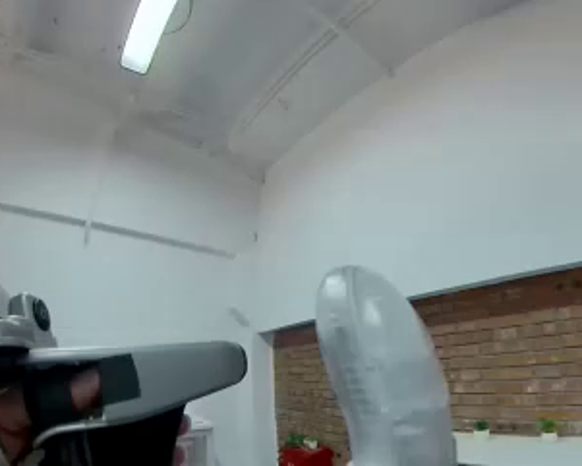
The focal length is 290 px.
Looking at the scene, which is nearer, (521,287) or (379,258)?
(521,287)

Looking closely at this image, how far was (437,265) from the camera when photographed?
3.928ft

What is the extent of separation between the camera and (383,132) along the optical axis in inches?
72.93

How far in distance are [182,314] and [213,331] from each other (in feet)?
0.955

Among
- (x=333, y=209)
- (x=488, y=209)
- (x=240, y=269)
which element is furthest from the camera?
(x=240, y=269)

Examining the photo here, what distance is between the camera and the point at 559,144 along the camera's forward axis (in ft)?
2.872

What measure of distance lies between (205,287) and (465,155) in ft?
7.323

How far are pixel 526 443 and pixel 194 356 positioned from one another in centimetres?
117.6

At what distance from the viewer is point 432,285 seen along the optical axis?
1188 millimetres

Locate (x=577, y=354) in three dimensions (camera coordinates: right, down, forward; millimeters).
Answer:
(1012, 391, 645)

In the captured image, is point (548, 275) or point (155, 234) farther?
point (155, 234)

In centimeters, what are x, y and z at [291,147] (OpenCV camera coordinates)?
(-2.1, -80.9, 298.4)

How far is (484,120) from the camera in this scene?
1234 millimetres

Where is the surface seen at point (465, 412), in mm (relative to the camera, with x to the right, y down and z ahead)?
(723, 778, 950)

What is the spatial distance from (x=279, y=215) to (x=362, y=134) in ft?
3.421

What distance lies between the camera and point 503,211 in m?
1.000

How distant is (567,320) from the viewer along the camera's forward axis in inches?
28.58

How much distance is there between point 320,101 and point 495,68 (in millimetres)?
1397

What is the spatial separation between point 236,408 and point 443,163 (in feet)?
7.790

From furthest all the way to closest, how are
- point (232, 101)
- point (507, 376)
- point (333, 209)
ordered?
1. point (232, 101)
2. point (333, 209)
3. point (507, 376)

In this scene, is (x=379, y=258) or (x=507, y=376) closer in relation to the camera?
(x=507, y=376)

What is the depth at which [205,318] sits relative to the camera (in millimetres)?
2541

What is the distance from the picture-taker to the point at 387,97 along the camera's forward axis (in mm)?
1954
